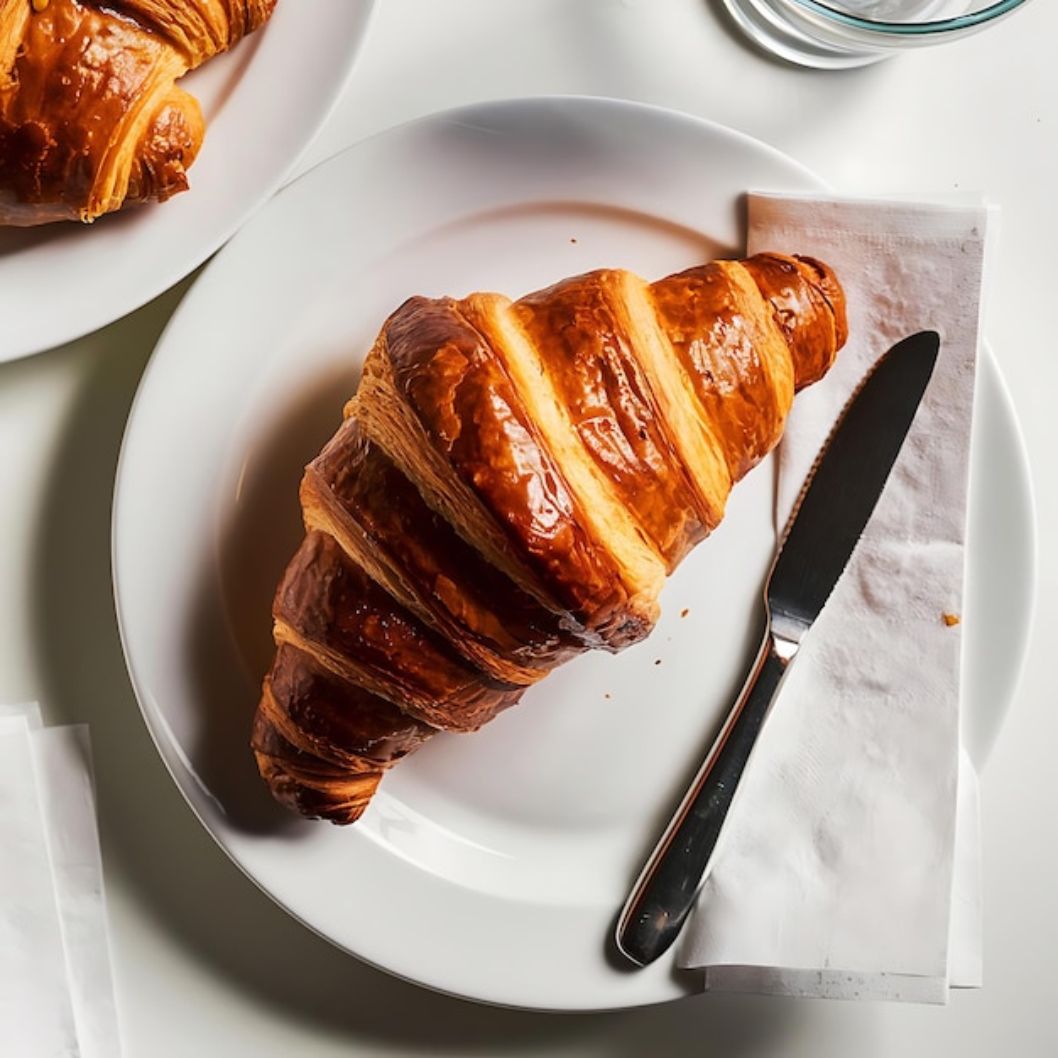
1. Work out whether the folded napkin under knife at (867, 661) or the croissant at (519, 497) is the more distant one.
The folded napkin under knife is the more distant one.
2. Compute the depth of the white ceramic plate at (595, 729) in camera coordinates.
It's 50.4 cm away.
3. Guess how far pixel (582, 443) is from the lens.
Looks like 42.6 cm.
